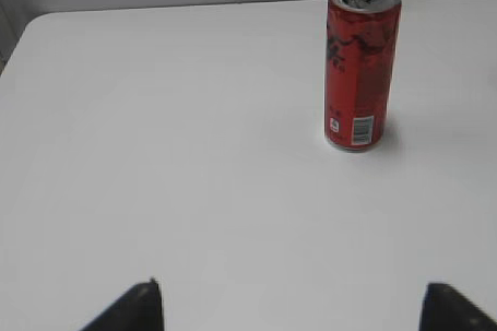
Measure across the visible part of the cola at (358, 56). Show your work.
Physical span ≈ 5.6 cm
Edges: (325, 52), (393, 61)
Span in pixels = √((393 - 325)² + (61 - 52)²) = 69 px
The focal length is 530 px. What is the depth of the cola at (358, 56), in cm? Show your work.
Distance from the camera = focal length · physical span / span in pixels = 530 · 5.6 / 69 = 43.0 cm
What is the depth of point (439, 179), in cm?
47.0
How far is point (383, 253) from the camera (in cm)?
41.8
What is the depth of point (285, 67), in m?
0.590
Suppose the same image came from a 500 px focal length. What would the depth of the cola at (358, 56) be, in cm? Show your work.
Distance from the camera = focal length · physical span / span in pixels = 500 · 5.6 / 69 = 40.6 cm
